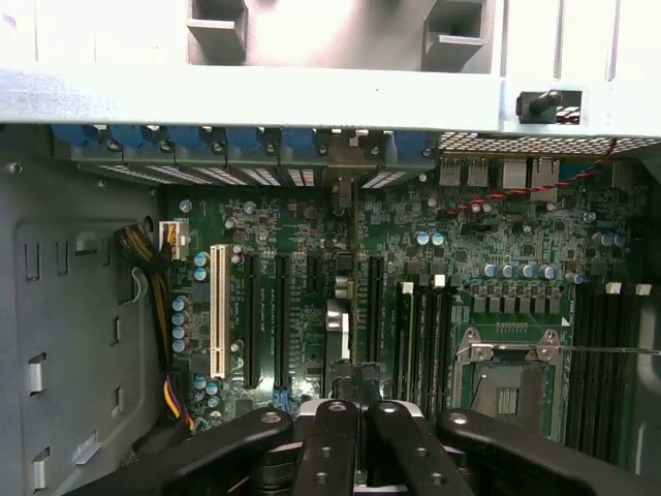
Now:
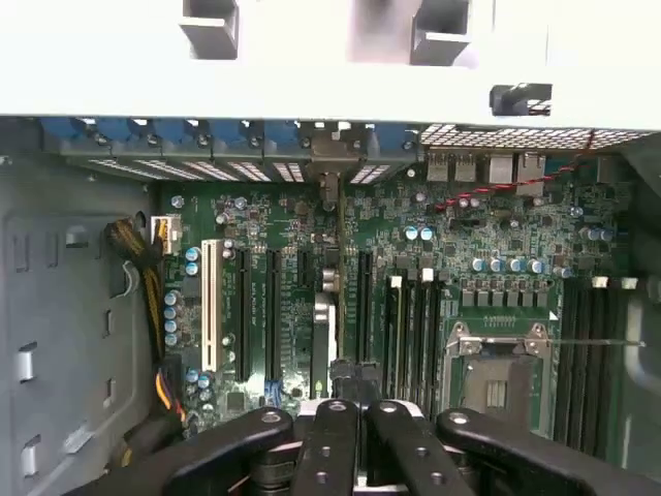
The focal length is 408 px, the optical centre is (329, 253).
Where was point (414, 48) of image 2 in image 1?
[426, 51]
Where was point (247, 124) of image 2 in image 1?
[262, 130]
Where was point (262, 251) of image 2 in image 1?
[271, 256]
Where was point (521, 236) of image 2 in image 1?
[533, 241]
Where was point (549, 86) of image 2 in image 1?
[579, 93]
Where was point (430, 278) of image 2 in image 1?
[442, 284]
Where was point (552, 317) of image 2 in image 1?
[564, 323]
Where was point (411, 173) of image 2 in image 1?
[423, 177]
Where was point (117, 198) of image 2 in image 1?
[125, 204]
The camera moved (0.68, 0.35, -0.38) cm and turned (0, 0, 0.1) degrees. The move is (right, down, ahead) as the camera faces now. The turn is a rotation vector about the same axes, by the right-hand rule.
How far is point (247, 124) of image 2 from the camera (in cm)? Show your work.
In image 1: (262, 130)
Lens distortion: small
Corrected for the turn = (262, 130) rotated by (0, 0, -0.1) degrees = (262, 130)
Parallax in x = 262 - 247 = 15 px
Pixels from centre = 262 - 329 = -67 px
Depth = (focal length × move right - pixels from centre × move ahead) / parallax = (408 × 0.68 - (-67) × (-0.38)) / 15 = (277.44 - 25.46) / 15 = 251.98 / 15 = 16.8 cm
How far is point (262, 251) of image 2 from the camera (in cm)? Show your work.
In image 1: (271, 256)
Lens distortion: small
Corrected for the turn = (271, 256) rotated by (0, 0, -0.1) degrees = (271, 256)
Parallax in x = 271 - 262 = 9 px, too small to triangulate
Depth ≈ 27.5 cm
